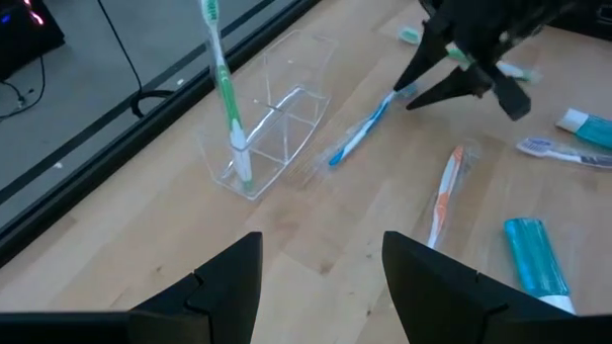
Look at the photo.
To put the blue toothpaste tube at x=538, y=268 dead centre, is aiming the camera a bit more to the right the correct fix?
A. no
B. yes
-> B.
In the camera's view, would moving the gripper a little to the left bring it sideways nearer to the blue toothpaste tube?
A. yes
B. no
-> B.
